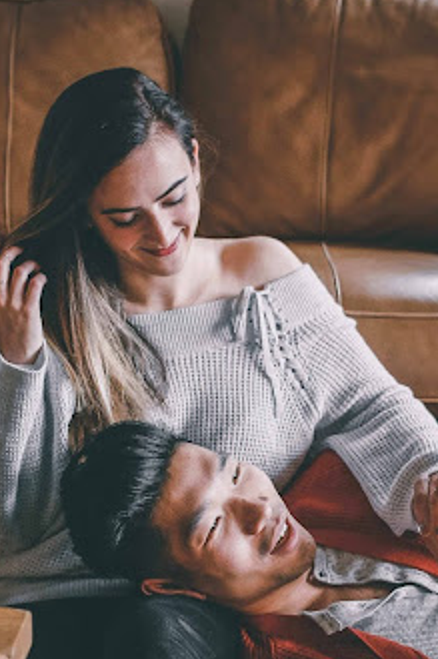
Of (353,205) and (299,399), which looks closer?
(299,399)

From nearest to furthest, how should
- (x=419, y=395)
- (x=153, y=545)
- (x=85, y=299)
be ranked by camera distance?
(x=153, y=545) → (x=85, y=299) → (x=419, y=395)

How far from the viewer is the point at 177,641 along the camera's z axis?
4.09 ft

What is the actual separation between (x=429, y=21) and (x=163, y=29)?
0.57 metres

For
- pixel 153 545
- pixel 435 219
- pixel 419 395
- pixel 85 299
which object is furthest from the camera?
pixel 435 219

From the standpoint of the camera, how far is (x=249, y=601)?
137 centimetres

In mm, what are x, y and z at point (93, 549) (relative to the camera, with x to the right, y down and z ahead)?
(-150, 262, 1353)

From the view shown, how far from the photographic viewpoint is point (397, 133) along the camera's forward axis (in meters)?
2.39

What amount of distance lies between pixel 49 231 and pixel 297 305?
38cm

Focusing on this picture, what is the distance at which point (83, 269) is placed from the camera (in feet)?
5.18

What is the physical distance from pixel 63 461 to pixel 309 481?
1.10 feet

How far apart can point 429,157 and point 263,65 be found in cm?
39

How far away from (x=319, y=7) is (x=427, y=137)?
0.36 m

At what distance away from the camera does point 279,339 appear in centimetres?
166

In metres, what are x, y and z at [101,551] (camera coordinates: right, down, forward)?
(-0.14, 0.26, 1.34)

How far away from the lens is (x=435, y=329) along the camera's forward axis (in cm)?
191

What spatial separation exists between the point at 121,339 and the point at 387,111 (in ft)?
3.37

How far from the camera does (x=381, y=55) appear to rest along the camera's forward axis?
7.90 ft

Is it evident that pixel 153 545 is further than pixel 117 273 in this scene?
No

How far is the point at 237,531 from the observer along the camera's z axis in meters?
1.32

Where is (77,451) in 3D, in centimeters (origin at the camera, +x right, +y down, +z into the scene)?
(-19, 16, 150)

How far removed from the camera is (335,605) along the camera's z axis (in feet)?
4.42

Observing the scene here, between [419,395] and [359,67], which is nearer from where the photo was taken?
[419,395]
